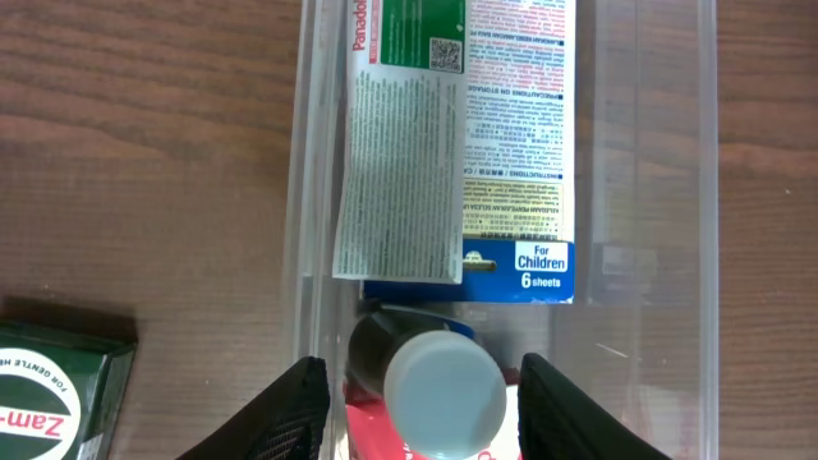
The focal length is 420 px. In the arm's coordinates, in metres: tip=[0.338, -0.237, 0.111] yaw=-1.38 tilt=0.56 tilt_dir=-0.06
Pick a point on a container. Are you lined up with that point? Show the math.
Container: at (629, 340)
Where the gripper would land: (407, 376)
Gap right in the image ~ 0.142 m
Gap up in the image ~ -0.015 m (measured parallel to the ground, though from here the point appears above the landing spot)
Image right, in the arm's axes = (cos(yaw), sin(yaw)) = (cos(-1.38), sin(-1.38)) = (0.190, -0.982)
Image up, in the arm's axes = (-sin(yaw), cos(yaw)) = (0.982, 0.190)
Move = gap right * image right + gap up * image up = 0.142 * (0.190, -0.982) + (-0.015) * (0.982, 0.190) = (0.012, -0.142) m
Target = tip + move = (0.338, -0.237) + (0.012, -0.142) = (0.350, -0.379) m
Length of the move = sqrt(0.012**2 + (-0.142)**2) = 0.143 m
Lined up (within 0.02 m)? 0.143 >= 0.02, so no
